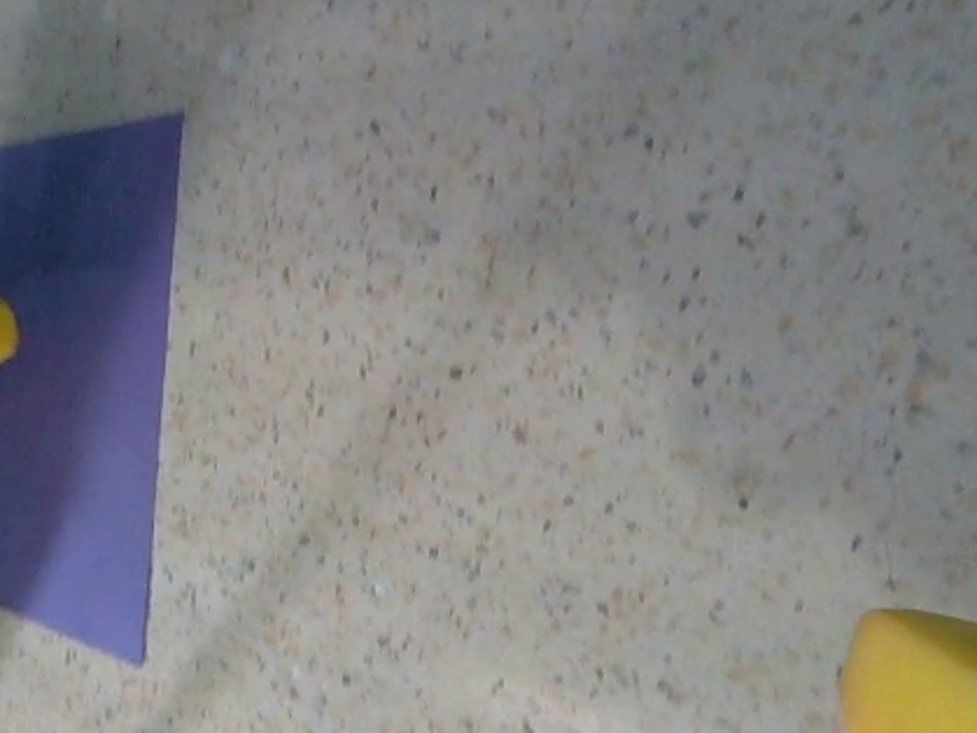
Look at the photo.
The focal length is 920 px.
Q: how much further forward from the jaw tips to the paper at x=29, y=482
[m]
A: 0.225m
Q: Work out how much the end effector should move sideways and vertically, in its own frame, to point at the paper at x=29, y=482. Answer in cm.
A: left: 13.9cm; down: 14.2cm
